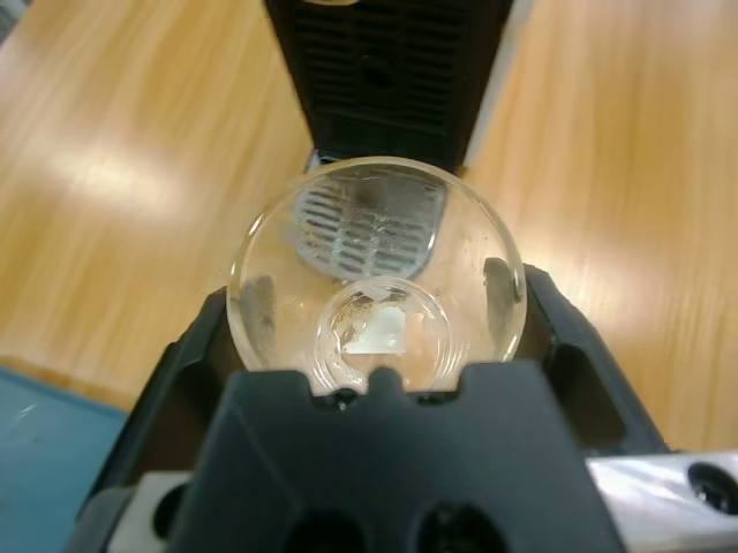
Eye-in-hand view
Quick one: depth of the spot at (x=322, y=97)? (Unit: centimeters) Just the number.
16.2
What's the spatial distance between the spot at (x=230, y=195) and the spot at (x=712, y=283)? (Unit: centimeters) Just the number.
30.4
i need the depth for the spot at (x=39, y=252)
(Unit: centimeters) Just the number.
22.6
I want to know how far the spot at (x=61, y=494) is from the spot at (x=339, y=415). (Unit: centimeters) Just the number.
23.6
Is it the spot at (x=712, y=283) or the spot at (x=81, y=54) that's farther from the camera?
spot at (x=81, y=54)
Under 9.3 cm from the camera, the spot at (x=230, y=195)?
No.
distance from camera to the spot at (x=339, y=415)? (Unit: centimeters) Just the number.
5.2
